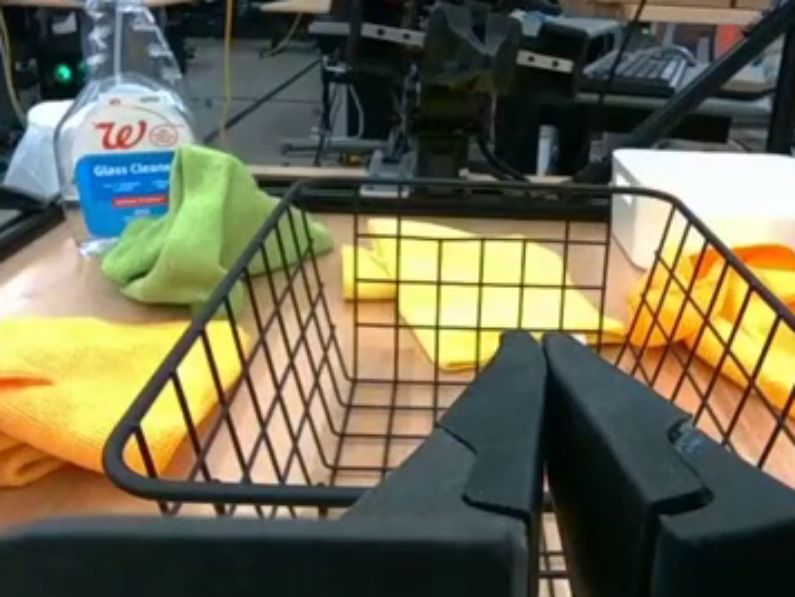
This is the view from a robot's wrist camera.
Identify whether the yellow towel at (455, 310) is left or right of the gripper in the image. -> left
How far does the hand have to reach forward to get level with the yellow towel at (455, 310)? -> 39.5 cm
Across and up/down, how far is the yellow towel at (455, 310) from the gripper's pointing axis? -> left 2.5 cm, then down 16.7 cm
